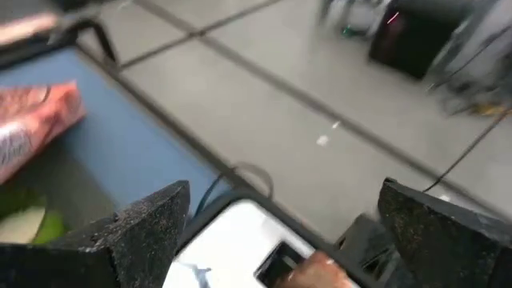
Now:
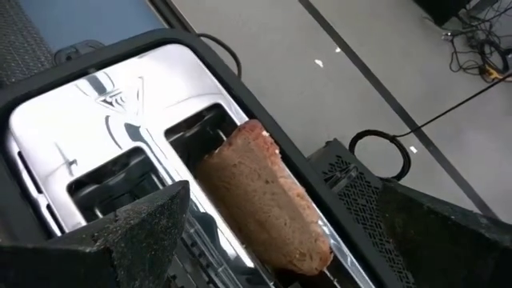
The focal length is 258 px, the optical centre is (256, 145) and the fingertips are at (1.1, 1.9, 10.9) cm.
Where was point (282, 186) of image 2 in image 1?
out of view
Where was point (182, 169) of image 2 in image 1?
out of view
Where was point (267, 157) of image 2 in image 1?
[335, 279]
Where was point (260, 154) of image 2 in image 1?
[329, 277]
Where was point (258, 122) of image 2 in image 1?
[322, 253]
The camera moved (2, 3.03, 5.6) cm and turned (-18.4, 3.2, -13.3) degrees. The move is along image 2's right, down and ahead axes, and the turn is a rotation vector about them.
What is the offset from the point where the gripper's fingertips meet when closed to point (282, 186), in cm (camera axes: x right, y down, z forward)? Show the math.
In image 1: out of view, so can't triangulate
Depth by eye ≈ 12.2 cm
Right of the camera = (x − centre x) × depth ÷ focal length = (282 − 256) × 12.2 ÷ 258 = 1.2 cm
Down from the camera = (y − centre y) × depth ÷ focal length = (186 − 145) × 12.2 ÷ 258 = 1.9 cm
From the fingertips = (right, down, depth) − fingertips = (1.2, 1.9, 12.2) − (1.1, 1.9, 10.9) = (0.1, 0.0, 1.3) cm
Between the fingers? maybe
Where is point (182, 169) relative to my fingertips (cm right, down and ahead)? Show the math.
In image 1: out of view, so can't triangulate
Depth by eye ≈ 11.9 cm
Right of the camera = (x − centre x) × depth ÷ focal length = (182 − 256) × 11.9 ÷ 258 = -3.4 cm
Down from the camera = (y − centre y) × depth ÷ focal length = (169 − 145) × 11.9 ÷ 258 = 1.1 cm
From the fingertips = (right, down, depth) − fingertips = (-3.4, 1.1, 11.9) − (1.1, 1.9, 10.9) = (-4.5, -0.8, 1.0) cm
Between the fingers? maybe
